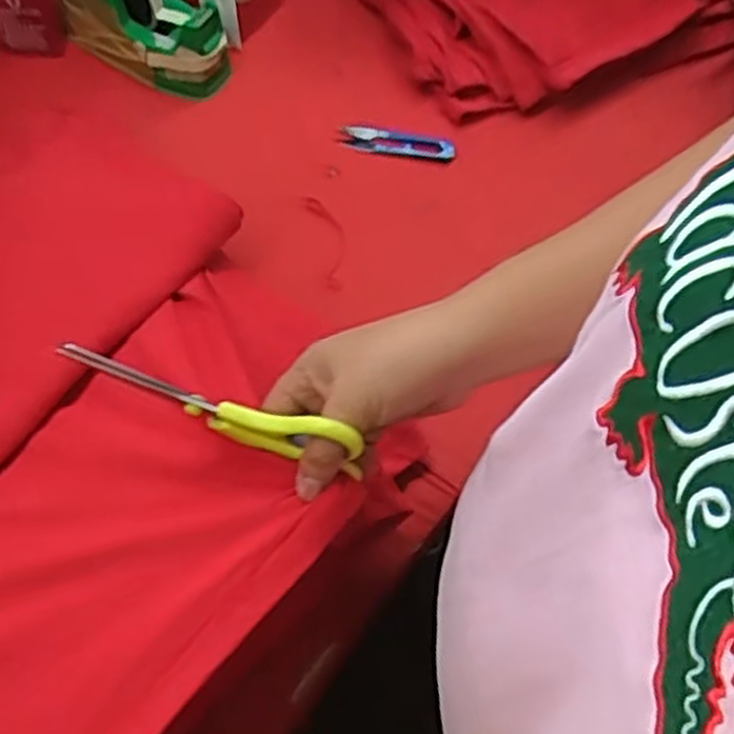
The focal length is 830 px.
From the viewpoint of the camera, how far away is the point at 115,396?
0.542 m

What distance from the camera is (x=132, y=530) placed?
474 mm

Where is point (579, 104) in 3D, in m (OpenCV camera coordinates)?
(0.189, -0.236, 0.808)

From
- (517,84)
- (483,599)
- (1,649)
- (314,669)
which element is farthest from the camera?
(517,84)

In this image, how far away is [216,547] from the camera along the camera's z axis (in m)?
0.463

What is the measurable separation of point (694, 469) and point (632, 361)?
4.7 centimetres

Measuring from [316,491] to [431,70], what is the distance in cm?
48.4

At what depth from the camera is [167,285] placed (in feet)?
1.960

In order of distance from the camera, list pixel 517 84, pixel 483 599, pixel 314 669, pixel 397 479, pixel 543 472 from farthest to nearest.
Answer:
pixel 517 84, pixel 397 479, pixel 314 669, pixel 483 599, pixel 543 472

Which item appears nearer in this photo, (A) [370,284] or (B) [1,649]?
(B) [1,649]

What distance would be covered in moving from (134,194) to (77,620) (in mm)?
319

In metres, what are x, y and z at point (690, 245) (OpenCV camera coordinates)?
(0.105, -0.039, 0.293)

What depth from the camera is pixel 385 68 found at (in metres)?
0.805

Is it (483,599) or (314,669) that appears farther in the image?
(314,669)

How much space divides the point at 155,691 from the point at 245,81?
22.03 inches

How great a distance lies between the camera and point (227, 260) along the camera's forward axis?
661mm

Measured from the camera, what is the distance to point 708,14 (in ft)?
2.871

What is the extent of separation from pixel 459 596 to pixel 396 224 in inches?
15.55

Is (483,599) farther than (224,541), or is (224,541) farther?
(224,541)

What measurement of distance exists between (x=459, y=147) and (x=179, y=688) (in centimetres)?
53.9

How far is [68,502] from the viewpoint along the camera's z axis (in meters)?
0.495

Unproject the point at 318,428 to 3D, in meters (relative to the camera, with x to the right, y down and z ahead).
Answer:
(-0.027, 0.034, 0.453)

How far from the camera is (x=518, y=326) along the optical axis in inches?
18.24
